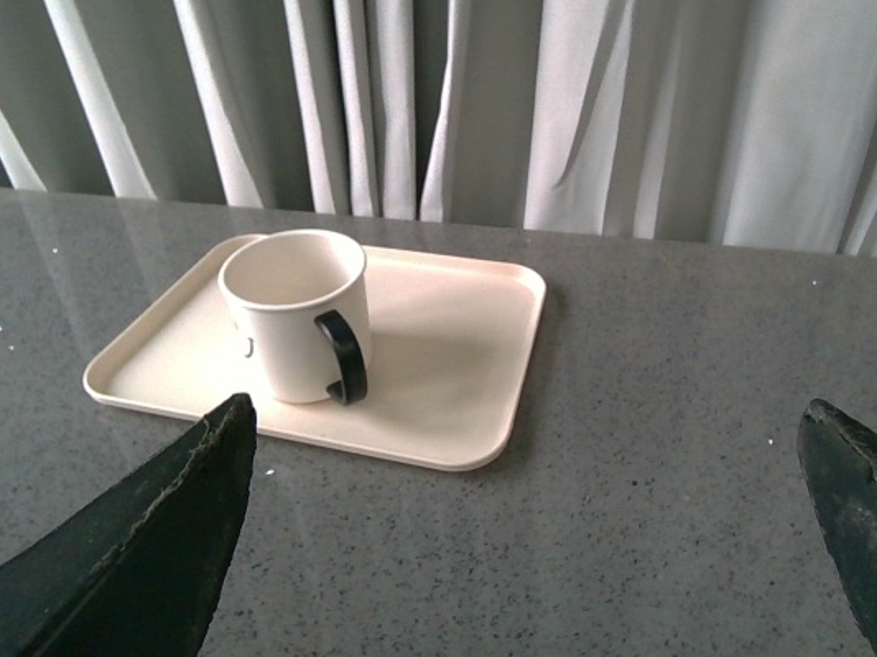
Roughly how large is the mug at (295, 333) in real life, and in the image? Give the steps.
True span ~ 11.7 cm
Endpoints: (289, 231), (300, 402)
Apparent span = sqrt((300 - 289)**2 + (402 - 231)**2) = 171 px
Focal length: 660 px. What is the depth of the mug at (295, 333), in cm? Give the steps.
Distance = focal length * true span / apparent span = 660 * 11.7 / 171 = 45.2 cm
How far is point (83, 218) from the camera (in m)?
0.687
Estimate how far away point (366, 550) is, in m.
0.350
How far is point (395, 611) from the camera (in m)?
0.320
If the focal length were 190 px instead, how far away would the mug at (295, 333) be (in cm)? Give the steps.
Distance = focal length * true span / apparent span = 190 * 11.7 / 171 = 13.0 cm
